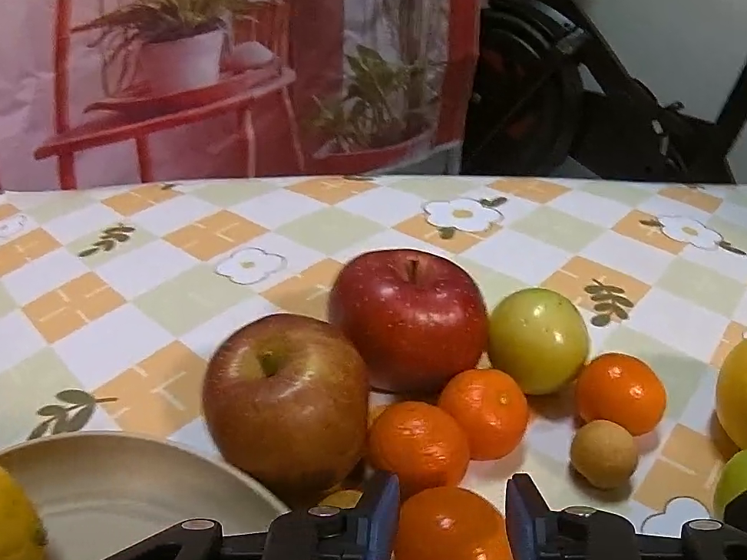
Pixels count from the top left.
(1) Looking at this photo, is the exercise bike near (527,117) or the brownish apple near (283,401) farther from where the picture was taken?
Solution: exercise bike
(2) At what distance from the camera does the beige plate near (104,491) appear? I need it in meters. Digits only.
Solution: 0.195
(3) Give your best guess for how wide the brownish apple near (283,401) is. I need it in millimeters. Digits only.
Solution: 65
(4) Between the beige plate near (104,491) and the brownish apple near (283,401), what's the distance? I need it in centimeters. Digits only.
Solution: 9.0
